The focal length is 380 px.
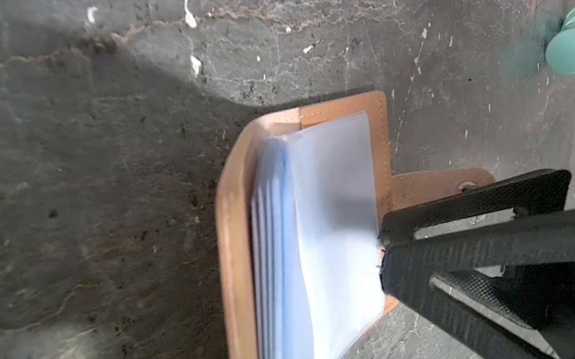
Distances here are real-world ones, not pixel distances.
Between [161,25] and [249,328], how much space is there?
81 mm

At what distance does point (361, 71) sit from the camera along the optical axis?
0.587 feet

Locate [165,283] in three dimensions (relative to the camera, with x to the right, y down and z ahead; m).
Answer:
(-0.037, 0.029, 0.109)

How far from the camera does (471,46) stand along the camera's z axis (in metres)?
0.274

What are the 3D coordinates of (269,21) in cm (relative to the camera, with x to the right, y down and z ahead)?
(-0.7, -5.2, 13.8)

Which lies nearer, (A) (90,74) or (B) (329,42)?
(A) (90,74)

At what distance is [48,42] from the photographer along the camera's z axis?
8.8 centimetres

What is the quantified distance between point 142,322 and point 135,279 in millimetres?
12

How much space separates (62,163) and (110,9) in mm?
39

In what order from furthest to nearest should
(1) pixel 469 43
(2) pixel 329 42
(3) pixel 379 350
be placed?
(1) pixel 469 43 → (3) pixel 379 350 → (2) pixel 329 42

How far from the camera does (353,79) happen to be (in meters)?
0.175

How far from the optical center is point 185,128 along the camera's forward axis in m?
0.114

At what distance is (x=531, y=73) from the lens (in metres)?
0.391

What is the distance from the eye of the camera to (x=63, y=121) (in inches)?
3.54

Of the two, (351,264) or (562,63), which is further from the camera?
(562,63)

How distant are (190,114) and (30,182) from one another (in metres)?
0.046

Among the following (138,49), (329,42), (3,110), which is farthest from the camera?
(329,42)

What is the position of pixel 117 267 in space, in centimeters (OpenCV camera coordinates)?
(-4.6, 2.3, 9.9)

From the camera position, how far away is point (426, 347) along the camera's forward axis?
24.3cm

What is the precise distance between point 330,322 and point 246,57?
0.105 m

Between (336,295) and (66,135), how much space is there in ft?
0.385

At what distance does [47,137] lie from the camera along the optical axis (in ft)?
0.287

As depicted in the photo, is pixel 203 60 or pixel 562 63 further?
pixel 562 63
